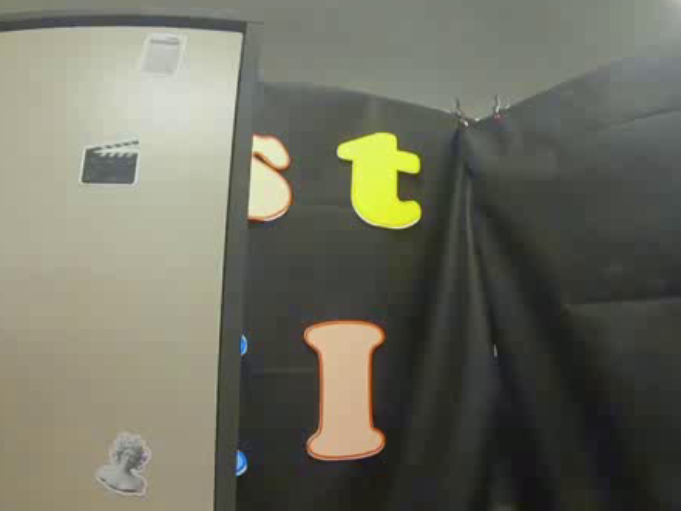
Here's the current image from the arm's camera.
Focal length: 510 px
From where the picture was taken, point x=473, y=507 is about 71 centimeters away.
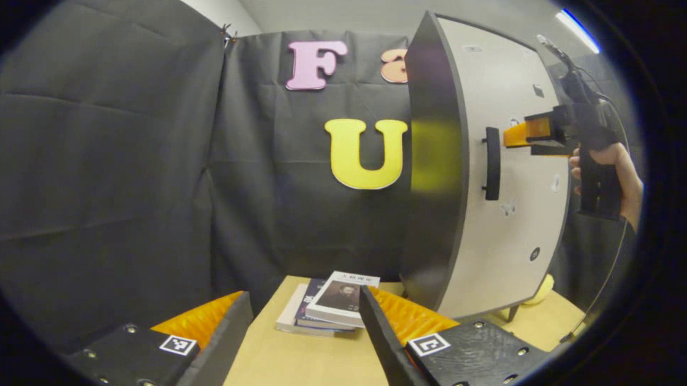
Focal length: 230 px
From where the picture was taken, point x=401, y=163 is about 98 centimeters away.
